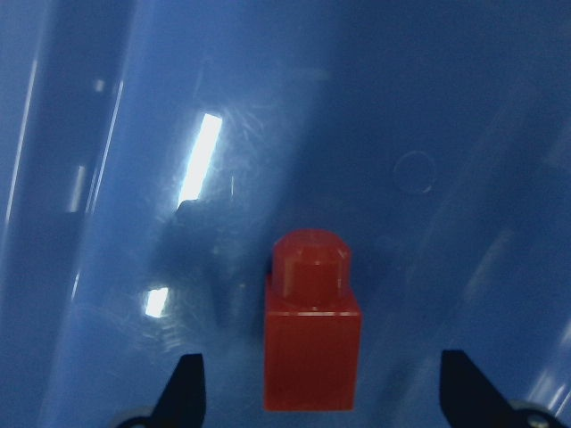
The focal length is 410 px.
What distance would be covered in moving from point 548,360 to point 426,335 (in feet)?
0.189

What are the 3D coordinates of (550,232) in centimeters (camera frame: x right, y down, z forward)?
(10.5, 0.7, 16.5)

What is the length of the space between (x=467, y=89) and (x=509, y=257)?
70mm

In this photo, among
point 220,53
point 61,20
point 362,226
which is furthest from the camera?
point 362,226

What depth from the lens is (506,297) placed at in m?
0.172

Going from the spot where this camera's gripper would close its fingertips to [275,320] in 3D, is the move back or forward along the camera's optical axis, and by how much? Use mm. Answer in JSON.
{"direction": "back", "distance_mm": 26}

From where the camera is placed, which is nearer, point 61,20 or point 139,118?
point 61,20

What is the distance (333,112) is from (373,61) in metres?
0.022

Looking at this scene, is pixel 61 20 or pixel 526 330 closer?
pixel 61 20

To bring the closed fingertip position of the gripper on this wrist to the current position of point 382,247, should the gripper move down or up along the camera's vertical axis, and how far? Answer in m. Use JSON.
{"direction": "up", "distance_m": 0.045}

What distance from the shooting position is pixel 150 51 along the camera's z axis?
0.452ft

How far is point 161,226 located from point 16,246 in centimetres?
4.6

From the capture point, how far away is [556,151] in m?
0.156

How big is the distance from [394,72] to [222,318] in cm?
11.4

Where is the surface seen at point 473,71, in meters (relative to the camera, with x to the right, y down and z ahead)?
(0.066, -0.051, 0.146)

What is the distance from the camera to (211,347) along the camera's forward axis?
0.170 metres

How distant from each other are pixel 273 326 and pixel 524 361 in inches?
4.76

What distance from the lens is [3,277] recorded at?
13.2cm

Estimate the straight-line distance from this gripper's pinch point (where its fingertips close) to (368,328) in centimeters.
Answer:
2.7

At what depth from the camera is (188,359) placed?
132 mm

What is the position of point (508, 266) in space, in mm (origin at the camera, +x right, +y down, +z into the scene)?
(90, 21, 168)

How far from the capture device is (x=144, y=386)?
0.572ft

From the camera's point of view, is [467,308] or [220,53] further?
[467,308]

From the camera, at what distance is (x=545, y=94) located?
0.491ft

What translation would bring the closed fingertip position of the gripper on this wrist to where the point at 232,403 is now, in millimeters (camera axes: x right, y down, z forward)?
(-36, 24, 19)

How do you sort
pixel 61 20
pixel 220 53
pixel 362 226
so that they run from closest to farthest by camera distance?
pixel 61 20
pixel 220 53
pixel 362 226

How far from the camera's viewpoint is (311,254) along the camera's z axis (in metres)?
0.136
